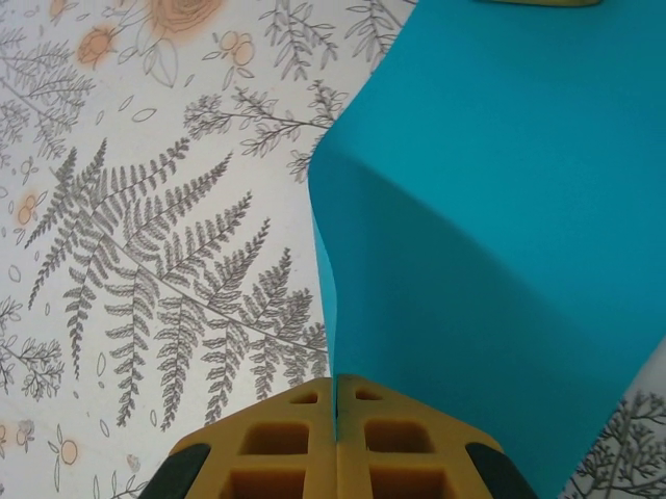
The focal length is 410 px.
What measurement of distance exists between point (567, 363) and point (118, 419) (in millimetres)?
143

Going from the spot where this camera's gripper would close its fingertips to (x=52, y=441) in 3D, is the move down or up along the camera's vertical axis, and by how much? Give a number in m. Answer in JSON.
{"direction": "down", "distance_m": 0.039}

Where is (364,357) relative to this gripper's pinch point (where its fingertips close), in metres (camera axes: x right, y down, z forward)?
(0.006, -0.010, -0.003)

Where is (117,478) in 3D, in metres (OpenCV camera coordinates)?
(-0.074, 0.079, 0.139)

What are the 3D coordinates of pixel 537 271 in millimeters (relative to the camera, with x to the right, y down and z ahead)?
(39, 4, 78)

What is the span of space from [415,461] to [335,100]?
0.357ft

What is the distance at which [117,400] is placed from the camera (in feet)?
0.48

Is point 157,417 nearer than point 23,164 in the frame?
Yes

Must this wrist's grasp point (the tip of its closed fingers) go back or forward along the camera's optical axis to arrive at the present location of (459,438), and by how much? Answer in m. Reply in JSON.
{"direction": "back", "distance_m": 0.028}

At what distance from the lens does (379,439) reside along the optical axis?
7.4 centimetres

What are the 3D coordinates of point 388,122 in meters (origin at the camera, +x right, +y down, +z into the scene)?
(0.013, -0.030, 0.097)

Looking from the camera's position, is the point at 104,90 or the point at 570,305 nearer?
the point at 570,305

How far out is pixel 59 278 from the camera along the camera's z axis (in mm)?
169

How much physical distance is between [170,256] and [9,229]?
0.10 metres

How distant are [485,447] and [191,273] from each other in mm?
111

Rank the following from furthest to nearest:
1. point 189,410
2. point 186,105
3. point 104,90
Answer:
1. point 104,90
2. point 186,105
3. point 189,410

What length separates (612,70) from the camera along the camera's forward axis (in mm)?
78

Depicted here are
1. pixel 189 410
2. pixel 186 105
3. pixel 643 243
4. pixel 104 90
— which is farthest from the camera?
pixel 104 90

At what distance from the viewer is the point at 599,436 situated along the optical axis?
0.09 metres

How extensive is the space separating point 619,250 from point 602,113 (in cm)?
2.6

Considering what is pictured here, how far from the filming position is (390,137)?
0.313 ft

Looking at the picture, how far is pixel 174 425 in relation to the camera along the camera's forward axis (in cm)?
13.4

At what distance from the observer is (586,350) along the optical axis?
0.08 m

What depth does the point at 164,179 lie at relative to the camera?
0.16m

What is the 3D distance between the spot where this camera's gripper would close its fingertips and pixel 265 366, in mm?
38

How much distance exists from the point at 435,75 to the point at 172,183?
0.10 metres
